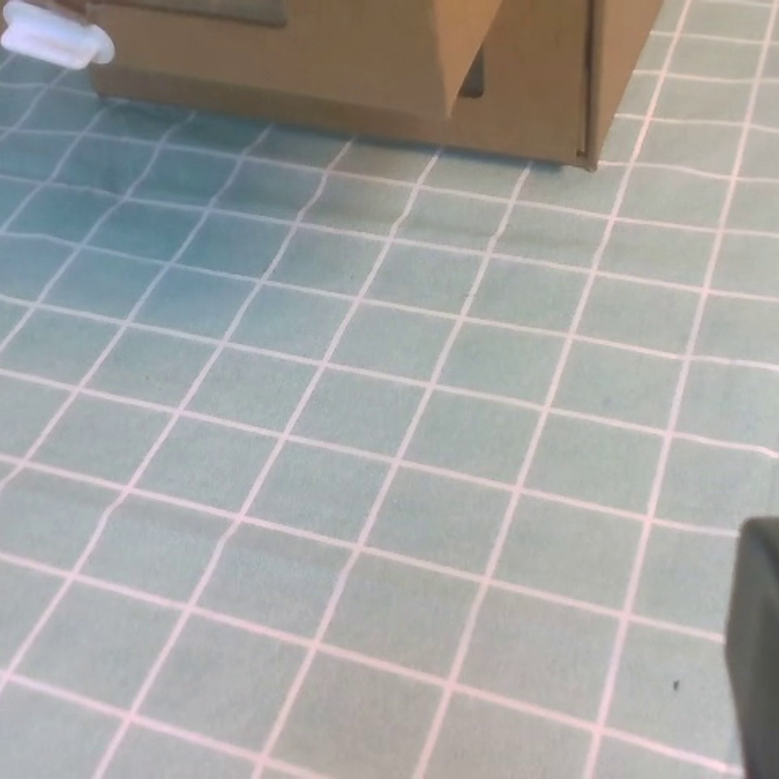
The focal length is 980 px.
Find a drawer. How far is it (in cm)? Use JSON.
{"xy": [400, 55], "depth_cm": 27.6}
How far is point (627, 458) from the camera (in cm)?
36.2
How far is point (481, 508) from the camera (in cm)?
35.4
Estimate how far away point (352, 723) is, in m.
0.307
